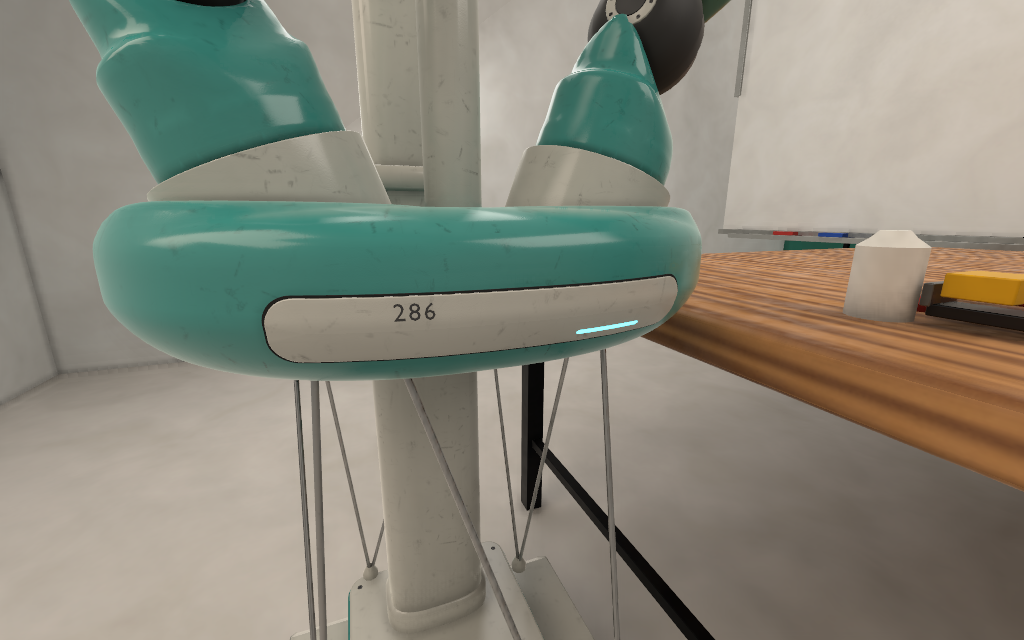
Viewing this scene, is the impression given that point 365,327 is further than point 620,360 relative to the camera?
No

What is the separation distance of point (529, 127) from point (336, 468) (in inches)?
102.88

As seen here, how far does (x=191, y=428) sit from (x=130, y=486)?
405mm

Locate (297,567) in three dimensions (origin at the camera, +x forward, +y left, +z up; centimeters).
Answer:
(106.4, 55.4, -63.9)

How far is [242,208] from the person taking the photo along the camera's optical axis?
23.4 centimetres

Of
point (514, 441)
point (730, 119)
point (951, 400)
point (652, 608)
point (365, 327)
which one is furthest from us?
point (730, 119)

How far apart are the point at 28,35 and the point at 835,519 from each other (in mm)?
4000

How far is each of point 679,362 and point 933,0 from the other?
6.791ft

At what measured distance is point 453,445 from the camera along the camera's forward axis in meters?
0.626

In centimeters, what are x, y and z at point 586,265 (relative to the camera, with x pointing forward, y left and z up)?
(25.5, -4.6, 3.4)

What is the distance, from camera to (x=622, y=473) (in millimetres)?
1457

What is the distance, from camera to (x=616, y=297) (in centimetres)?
27.0

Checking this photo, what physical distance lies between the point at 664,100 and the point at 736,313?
3.532 meters

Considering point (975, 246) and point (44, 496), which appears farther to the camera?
point (975, 246)

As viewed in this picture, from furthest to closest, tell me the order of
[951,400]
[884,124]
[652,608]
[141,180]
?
1. [141,180]
2. [884,124]
3. [652,608]
4. [951,400]

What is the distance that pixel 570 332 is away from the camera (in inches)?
10.50

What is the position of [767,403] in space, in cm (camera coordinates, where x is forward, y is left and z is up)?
(201.0, -124.6, -40.7)

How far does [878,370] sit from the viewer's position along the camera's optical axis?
336 millimetres

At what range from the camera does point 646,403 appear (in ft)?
6.591

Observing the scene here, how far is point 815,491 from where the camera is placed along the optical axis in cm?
136.2

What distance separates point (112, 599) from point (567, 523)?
3.728ft

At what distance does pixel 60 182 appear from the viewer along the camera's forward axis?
220.1 cm

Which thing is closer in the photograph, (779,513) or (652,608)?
(652,608)
